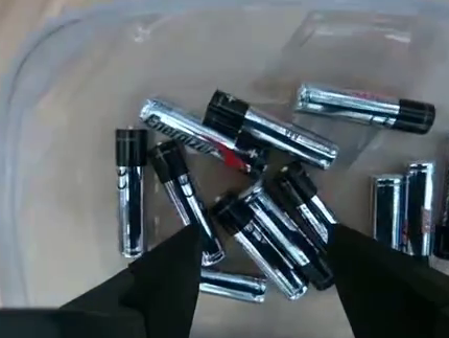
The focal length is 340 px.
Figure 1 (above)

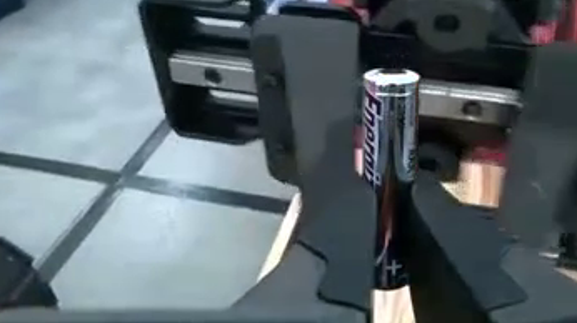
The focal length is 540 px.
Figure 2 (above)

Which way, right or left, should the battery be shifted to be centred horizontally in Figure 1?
left

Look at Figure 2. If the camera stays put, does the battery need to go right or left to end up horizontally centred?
left

